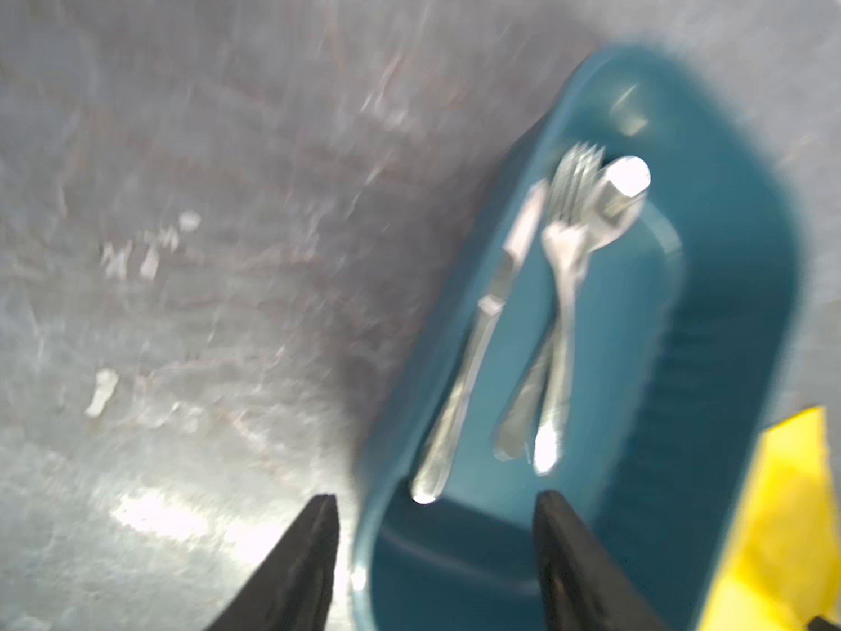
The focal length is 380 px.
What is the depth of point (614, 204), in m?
0.215
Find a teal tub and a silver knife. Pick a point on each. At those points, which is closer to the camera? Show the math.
Teal tub: pixel (690, 290), depth ≈ 23.8 cm
Silver knife: pixel (431, 476), depth ≈ 18.8 cm
Compare the depths: 18.8 < 23.8
Closer to the camera: silver knife
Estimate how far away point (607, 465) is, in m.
0.223
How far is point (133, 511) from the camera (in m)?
0.149
